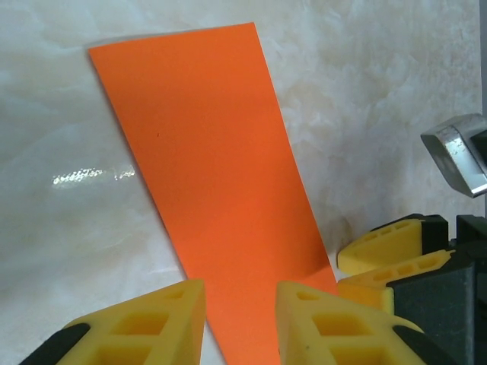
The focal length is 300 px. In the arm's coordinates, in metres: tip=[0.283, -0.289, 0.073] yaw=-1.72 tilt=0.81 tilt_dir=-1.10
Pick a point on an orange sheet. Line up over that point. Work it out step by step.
Orange sheet: at (192, 95)
Going straight down, the gripper lands at: (157, 256)
Offset right in the image ≈ 0.018 m
Offset up in the image ≈ 0.076 m
Image right, in the arm's axes = (cos(yaw), sin(yaw)) = (cos(-1.72), sin(-1.72)) = (-0.149, -0.989)
Image up, in the arm's axes = (-sin(yaw), cos(yaw)) = (0.989, -0.149)
Move = offset right × image right + offset up × image up = 0.018 × (-0.149, -0.989) + 0.076 × (0.989, -0.149) = (0.072, -0.029) m
Goal = tip + move = (0.283, -0.289) + (0.072, -0.029) = (0.355, -0.318) m
Distance to move = √(0.072² + (-0.029)²) = 0.078 m
Lined up to begin with (within 0.02 m)? 0.078 ≥ 0.02, so no
